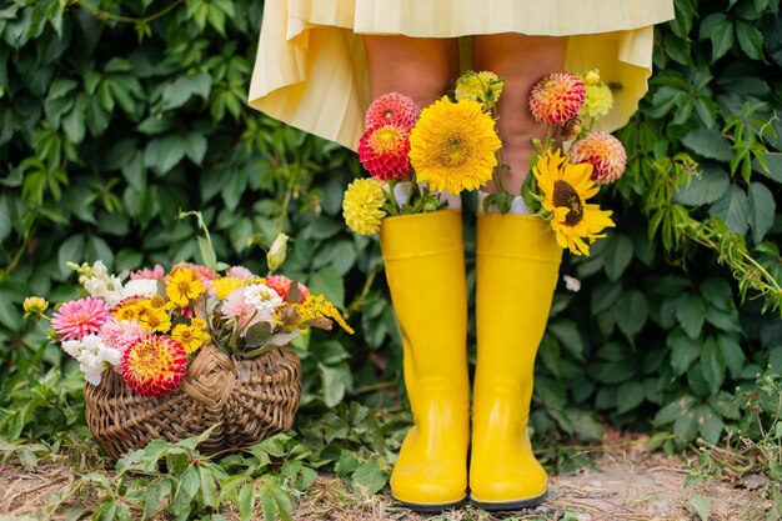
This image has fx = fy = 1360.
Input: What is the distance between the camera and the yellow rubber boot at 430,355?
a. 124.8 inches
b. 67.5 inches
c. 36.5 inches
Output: b. 67.5 inches
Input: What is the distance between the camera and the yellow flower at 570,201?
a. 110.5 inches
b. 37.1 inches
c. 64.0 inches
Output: c. 64.0 inches
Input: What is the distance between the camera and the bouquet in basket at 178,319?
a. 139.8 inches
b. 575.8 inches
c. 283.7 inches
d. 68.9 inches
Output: d. 68.9 inches
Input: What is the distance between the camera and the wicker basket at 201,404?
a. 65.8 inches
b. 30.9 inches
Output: a. 65.8 inches
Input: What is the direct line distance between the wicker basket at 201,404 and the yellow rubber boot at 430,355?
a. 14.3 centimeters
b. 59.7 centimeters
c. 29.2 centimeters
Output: c. 29.2 centimeters
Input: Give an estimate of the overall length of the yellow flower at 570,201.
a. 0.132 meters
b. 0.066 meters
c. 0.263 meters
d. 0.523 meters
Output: a. 0.132 meters
